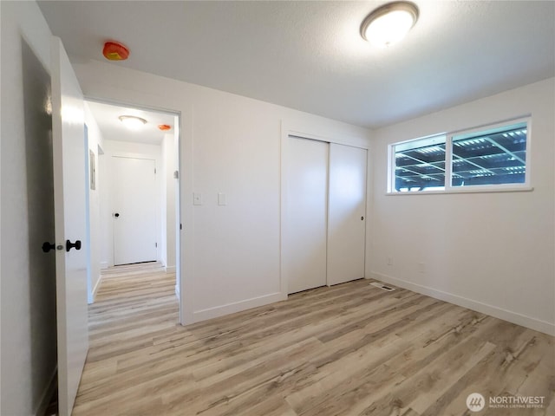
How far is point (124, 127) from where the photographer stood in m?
3.39

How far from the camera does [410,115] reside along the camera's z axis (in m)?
2.86

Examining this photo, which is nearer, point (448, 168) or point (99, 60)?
point (99, 60)

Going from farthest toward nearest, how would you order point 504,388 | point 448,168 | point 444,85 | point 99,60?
1. point 448,168
2. point 444,85
3. point 99,60
4. point 504,388

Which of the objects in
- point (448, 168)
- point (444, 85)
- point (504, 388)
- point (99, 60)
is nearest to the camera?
point (504, 388)

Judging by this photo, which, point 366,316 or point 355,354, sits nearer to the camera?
point 355,354

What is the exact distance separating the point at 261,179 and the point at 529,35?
2237 millimetres

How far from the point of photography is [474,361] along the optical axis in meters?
1.63

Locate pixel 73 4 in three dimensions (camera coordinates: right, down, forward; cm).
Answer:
(-113, -113, 126)

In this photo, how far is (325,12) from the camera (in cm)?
131

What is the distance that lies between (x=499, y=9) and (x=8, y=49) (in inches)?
96.9

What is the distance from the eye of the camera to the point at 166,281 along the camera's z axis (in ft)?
11.0

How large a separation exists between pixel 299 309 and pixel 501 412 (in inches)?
61.0

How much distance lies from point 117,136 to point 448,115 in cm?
487

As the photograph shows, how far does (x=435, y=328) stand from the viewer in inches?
81.4

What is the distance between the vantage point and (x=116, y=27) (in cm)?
143

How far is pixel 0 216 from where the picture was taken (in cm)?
90

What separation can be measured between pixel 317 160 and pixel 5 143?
2.69 metres

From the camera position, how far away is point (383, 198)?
335cm

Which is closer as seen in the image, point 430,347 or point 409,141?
point 430,347

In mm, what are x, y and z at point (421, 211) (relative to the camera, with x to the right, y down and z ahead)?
(1836, 50, 2896)

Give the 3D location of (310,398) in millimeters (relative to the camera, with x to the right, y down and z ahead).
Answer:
(195, 1111, 1322)

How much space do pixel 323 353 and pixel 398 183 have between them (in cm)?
256
